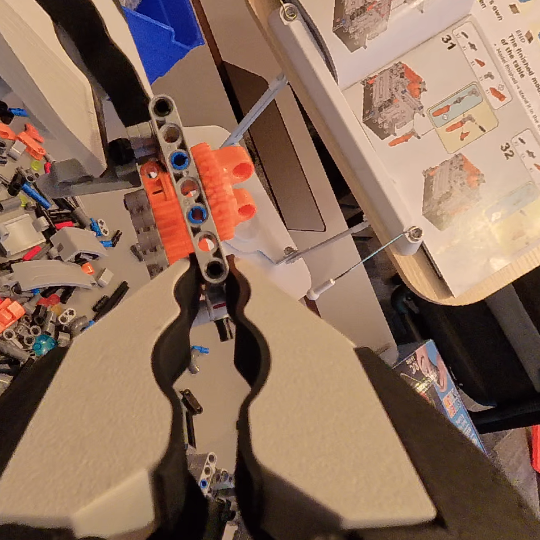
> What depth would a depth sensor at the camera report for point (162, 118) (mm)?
131mm.
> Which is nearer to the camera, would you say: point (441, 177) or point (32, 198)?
The nearer one is point (32, 198).
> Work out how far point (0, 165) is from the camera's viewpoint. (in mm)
Approximately 324mm.
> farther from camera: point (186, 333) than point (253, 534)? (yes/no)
no
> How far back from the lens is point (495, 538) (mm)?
Close to 63mm.
